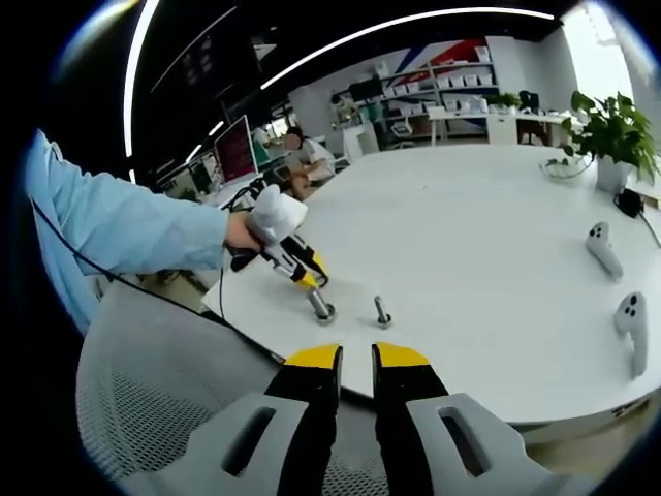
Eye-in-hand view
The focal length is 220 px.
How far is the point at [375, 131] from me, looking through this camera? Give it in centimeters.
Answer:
approx. 392 cm
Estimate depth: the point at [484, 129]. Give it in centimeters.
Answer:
approx. 372 cm
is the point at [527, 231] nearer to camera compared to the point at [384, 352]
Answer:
no
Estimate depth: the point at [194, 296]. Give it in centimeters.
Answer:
approx. 254 cm
